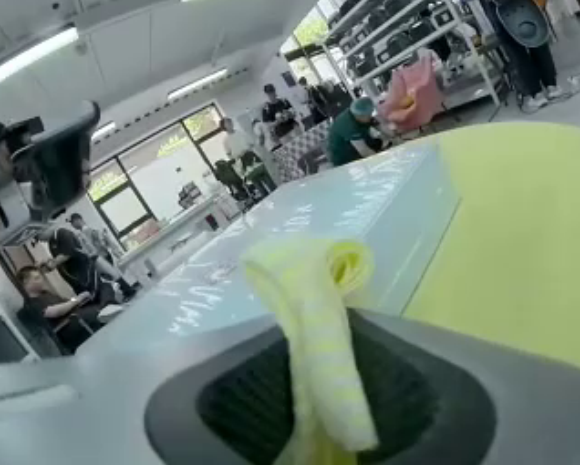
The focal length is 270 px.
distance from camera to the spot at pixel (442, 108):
249 cm
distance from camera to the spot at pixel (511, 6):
120 cm
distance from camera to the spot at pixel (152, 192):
512 cm
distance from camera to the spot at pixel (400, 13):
230 cm
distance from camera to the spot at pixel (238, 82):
502 cm
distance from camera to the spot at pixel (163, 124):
488 cm
